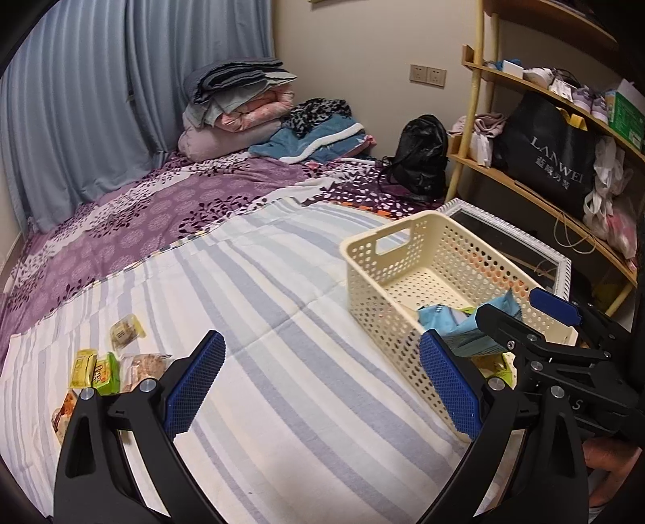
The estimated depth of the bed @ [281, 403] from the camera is 0.24 metres.
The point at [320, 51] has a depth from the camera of 1.04 metres.
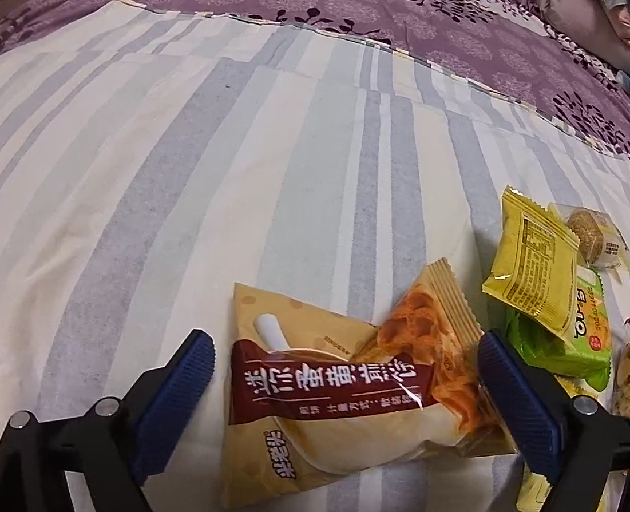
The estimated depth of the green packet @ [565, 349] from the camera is 0.12 metres.
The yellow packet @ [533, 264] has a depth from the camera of 0.13 metres.
